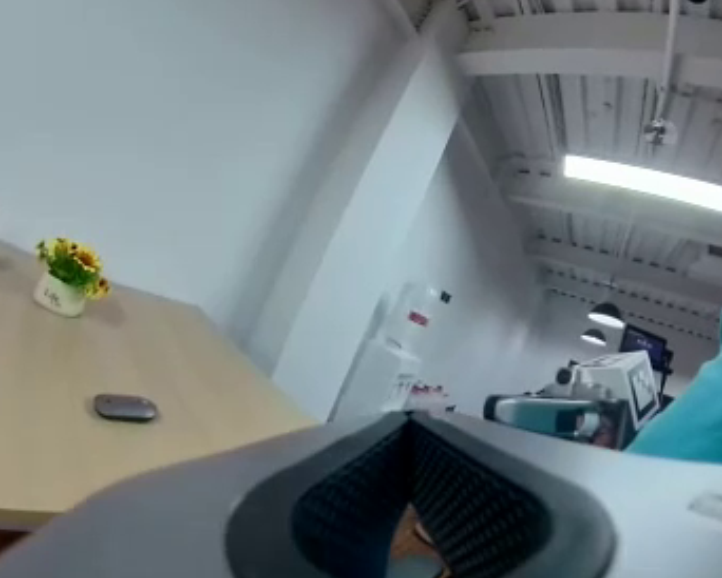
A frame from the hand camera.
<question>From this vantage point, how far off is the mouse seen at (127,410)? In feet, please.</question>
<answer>1.5 feet</answer>
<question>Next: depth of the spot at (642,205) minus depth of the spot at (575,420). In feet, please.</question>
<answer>7.2 feet</answer>
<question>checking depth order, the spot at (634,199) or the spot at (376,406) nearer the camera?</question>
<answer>The spot at (376,406)</answer>
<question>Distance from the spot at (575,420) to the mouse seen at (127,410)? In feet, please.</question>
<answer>2.0 feet</answer>
